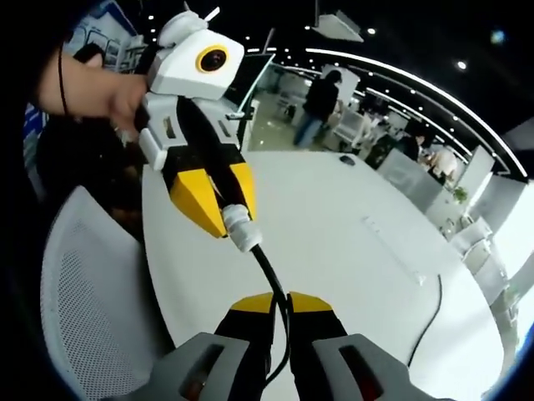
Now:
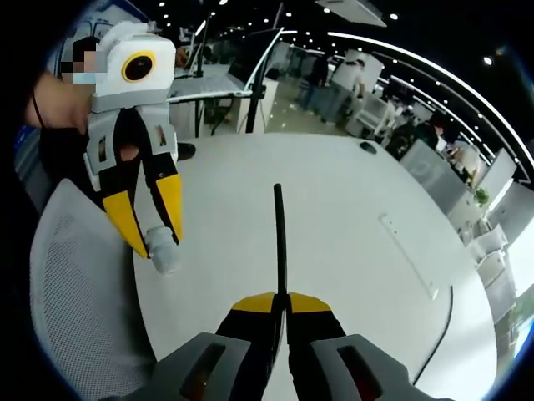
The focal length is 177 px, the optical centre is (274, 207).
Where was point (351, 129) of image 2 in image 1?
[329, 143]
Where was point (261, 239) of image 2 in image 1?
[265, 242]
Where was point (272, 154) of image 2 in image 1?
[264, 171]
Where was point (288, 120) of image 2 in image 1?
[266, 137]
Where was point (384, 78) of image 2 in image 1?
[359, 91]
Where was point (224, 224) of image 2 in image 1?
hidden
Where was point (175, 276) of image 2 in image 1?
[194, 279]
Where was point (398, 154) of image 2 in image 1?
[376, 164]
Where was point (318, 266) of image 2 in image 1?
[316, 262]
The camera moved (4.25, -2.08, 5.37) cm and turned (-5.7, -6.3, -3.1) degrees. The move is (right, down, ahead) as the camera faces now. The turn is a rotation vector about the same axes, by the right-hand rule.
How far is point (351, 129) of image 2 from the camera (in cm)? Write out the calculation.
Same point in image 1: (329, 143)
Lens distortion: too large to triangulate
Estimated depth ~ 284.4 cm
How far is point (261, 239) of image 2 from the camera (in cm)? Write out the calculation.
Same point in image 1: (265, 242)
Lens distortion: small
Without the rotation = (265, 242) rotated by (5.7, 6.3, 3.1) degrees = (283, 224)
Shift in x = 283 - 261 = 22 px
Pixels from centre = 283 - 274 = 9 px
Depth = (focal length * move right - pixels from centre * move ahead) / shift = (177 * 4.25 - 9 * 5.37) / 22 = (752.25 - 48.33) / 22 = 703.92 / 22 = 32.0 cm
